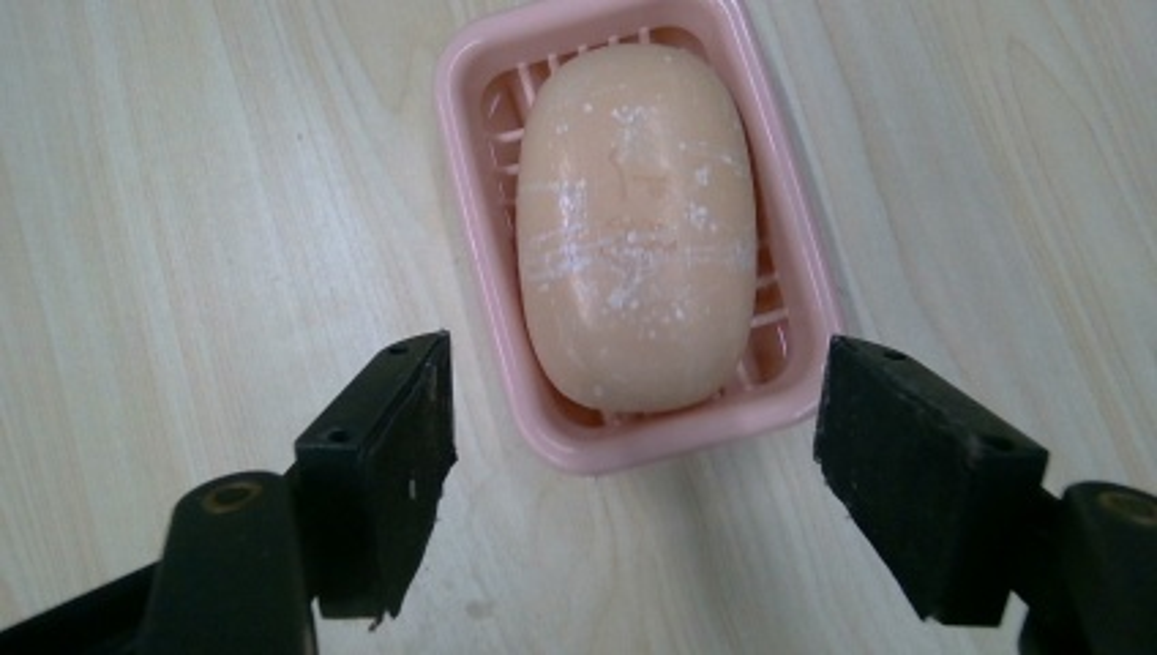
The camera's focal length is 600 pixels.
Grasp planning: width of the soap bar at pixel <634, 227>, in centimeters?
5.7 cm

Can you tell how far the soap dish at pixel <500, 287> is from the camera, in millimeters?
150 mm

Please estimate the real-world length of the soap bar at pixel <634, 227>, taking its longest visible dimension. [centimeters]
9.1 cm

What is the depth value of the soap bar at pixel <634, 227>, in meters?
0.136 m

